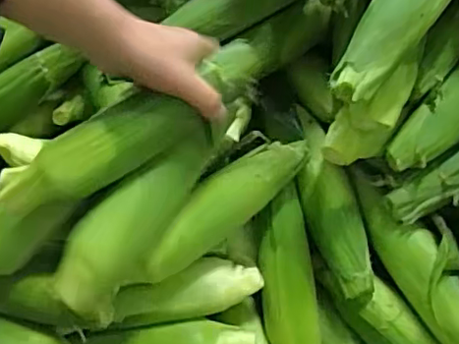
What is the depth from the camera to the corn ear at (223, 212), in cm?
55.1
